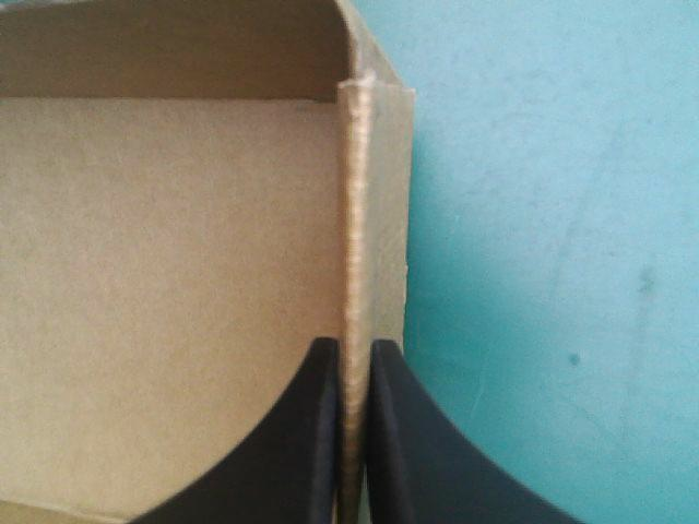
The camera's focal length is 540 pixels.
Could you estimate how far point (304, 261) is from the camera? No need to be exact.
0.20 metres

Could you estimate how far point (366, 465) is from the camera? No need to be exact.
0.11 metres

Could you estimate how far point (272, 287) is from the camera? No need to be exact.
0.20 metres

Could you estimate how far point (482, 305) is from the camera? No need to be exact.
0.21 metres

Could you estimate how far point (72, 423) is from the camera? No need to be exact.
0.23 metres

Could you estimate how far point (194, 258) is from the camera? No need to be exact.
0.21 metres

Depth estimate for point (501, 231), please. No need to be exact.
0.20 metres

